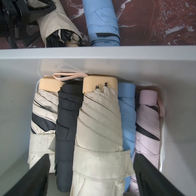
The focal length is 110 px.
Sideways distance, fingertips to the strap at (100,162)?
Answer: Around 0.8cm right.
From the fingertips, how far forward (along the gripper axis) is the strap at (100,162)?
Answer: 2.1cm forward.
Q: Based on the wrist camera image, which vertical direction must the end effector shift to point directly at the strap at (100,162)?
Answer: Down, in the camera frame.
